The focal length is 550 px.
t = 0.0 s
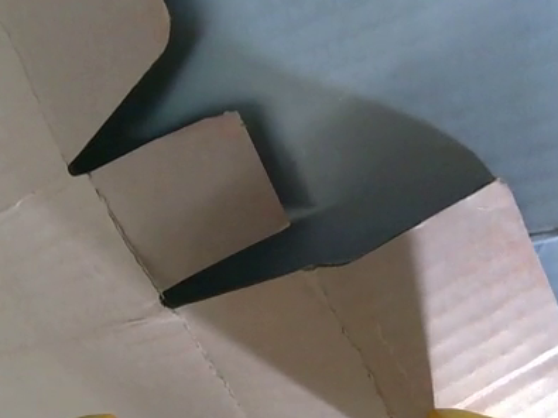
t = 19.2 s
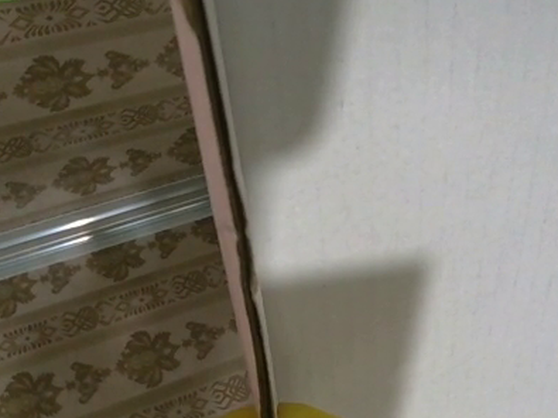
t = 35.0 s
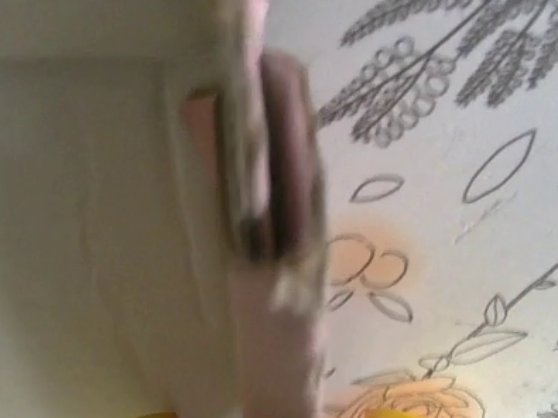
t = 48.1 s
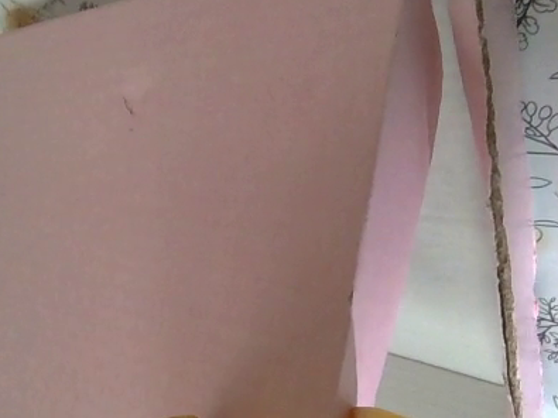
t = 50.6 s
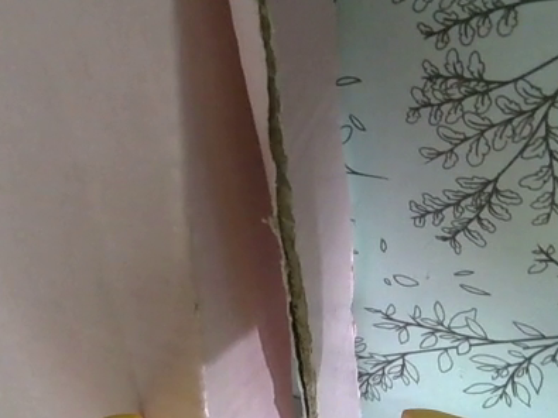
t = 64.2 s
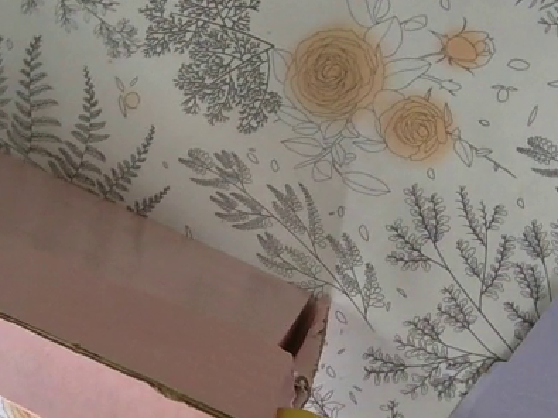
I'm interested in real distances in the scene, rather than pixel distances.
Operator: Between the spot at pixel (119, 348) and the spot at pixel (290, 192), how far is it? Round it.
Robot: The distance is about 14 centimeters.
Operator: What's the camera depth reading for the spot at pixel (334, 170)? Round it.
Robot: Depth: 24 centimeters.
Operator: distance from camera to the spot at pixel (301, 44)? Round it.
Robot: 24 centimeters.
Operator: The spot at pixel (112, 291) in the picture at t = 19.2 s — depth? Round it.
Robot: 66 centimeters.
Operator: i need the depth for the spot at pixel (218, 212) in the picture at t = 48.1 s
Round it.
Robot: Somewhere near 10 centimeters.
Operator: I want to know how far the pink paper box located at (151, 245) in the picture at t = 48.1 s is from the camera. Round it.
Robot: 11 centimeters from the camera.
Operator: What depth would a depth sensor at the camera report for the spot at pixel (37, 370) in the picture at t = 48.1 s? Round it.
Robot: Roughly 13 centimeters.
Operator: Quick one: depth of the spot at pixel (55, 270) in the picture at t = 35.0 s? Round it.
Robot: 7 centimeters from the camera.
